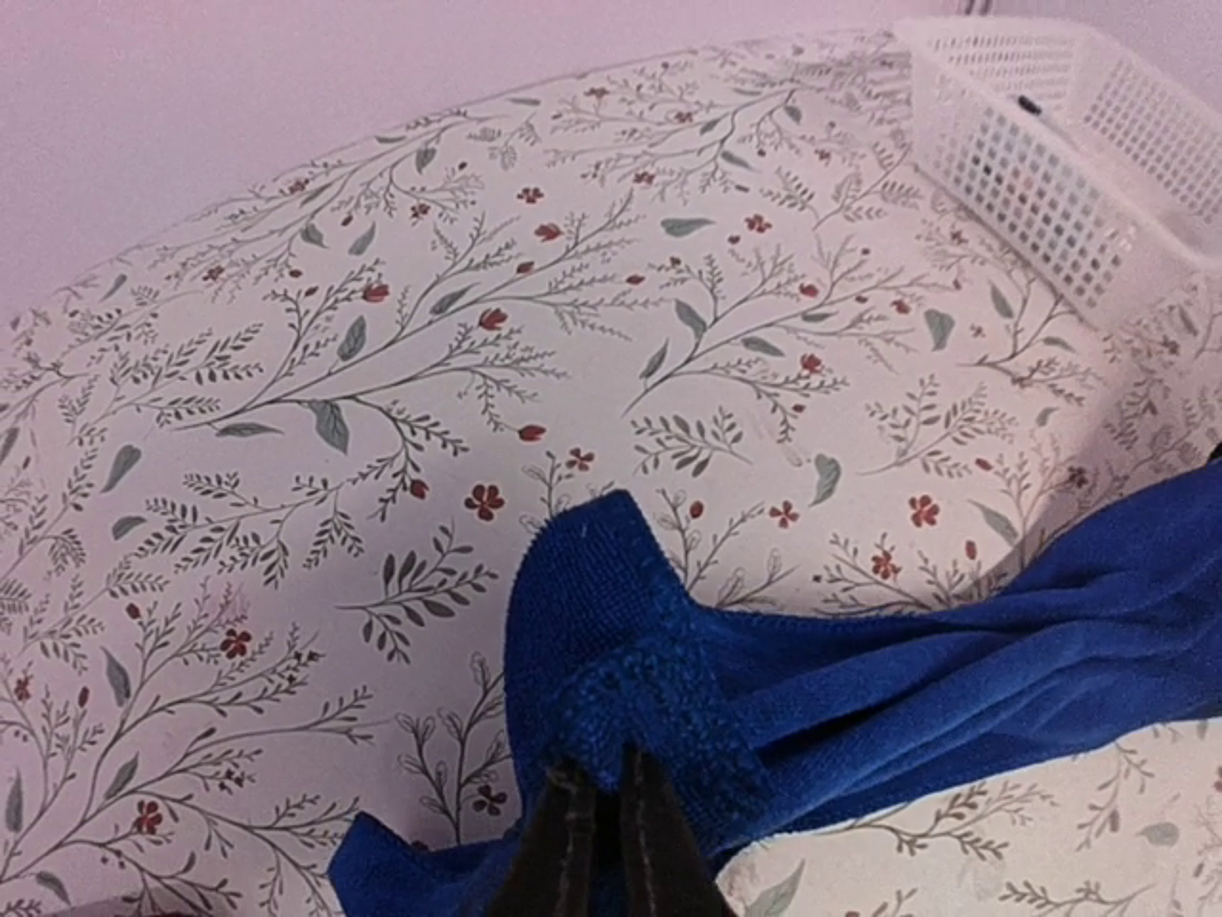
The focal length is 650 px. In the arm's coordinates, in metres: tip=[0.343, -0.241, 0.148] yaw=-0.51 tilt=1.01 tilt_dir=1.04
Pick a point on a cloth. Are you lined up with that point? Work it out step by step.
Cloth: at (701, 698)
Spot straight below the gripper: (598, 801)
Gap right in the image ~ 0.015 m
Gap up in the image ~ 0.012 m
Image right, in the arm's axes = (cos(yaw), sin(yaw)) = (cos(-0.51), sin(-0.51)) = (0.873, -0.488)
Image up, in the arm's axes = (-sin(yaw), cos(yaw)) = (0.488, 0.873)
Move = gap right * image right + gap up * image up = 0.015 * (0.873, -0.488) + 0.012 * (0.488, 0.873) = (0.019, 0.003) m
Goal = tip + move = (0.343, -0.241) + (0.019, 0.003) = (0.362, -0.238) m
Length of the move = sqrt(0.019**2 + 0.003**2) = 0.019 m
Lined up (within 0.02 m)? 0.019 < 0.02, so yes
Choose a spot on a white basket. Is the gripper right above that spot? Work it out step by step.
White basket: at (1100, 186)
Spot straight below the gripper: (598, 801)
Gap right in the image ~ 0.262 m
Gap up in the image ~ 0.247 m
Image right, in the arm's axes = (cos(yaw), sin(yaw)) = (cos(-0.51), sin(-0.51)) = (0.873, -0.488)
Image up, in the arm's axes = (-sin(yaw), cos(yaw)) = (0.488, 0.873)
Move = gap right * image right + gap up * image up = 0.262 * (0.873, -0.488) + 0.247 * (0.488, 0.873) = (0.349, 0.088) m
Goal = tip + move = (0.343, -0.241) + (0.349, 0.088) = (0.692, -0.153) m
Length of the move = sqrt(0.349**2 + 0.088**2) = 0.360 m
Lined up (within 0.02 m)? 0.360 >= 0.02, so no
